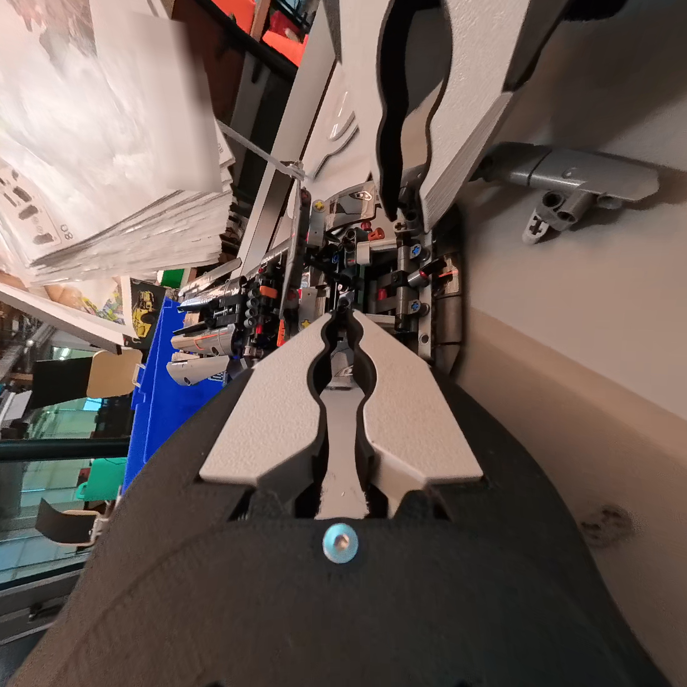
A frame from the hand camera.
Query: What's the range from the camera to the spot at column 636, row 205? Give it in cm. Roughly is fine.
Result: 10 cm
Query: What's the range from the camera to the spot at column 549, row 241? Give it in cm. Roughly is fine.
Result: 12 cm
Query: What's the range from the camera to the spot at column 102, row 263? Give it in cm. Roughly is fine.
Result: 21 cm
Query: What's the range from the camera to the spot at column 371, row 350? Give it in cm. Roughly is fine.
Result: 10 cm
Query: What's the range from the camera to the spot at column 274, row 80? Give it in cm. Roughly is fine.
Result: 104 cm
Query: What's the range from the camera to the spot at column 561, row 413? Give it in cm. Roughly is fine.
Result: 11 cm
